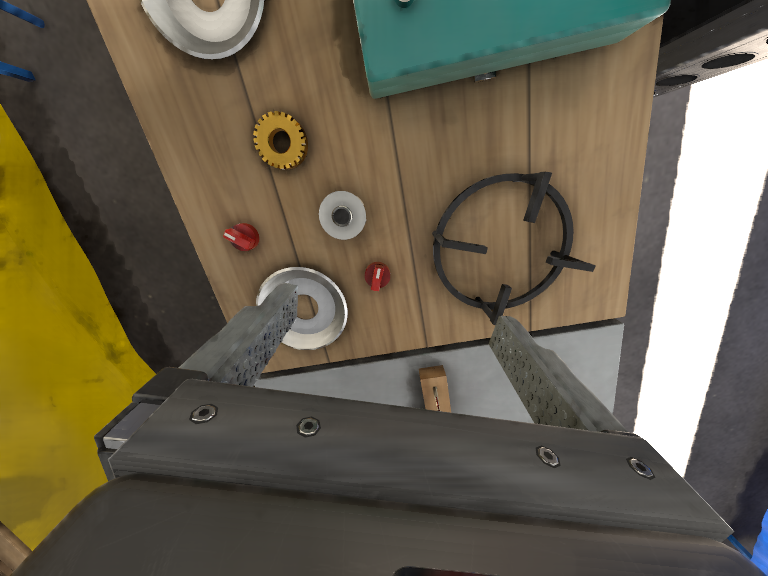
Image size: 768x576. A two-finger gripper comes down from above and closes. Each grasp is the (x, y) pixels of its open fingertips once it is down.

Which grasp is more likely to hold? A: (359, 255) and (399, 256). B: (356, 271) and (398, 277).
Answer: B

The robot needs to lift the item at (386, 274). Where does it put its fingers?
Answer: [[358, 272], [396, 276]]

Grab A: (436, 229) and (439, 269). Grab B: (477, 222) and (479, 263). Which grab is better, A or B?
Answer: B

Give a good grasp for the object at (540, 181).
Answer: [[450, 174], [474, 210]]

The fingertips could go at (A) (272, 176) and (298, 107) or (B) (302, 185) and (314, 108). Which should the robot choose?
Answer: A

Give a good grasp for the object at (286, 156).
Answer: [[275, 175], [292, 106]]

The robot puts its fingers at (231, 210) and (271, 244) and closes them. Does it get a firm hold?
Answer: No

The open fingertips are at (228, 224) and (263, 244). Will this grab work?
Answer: Yes

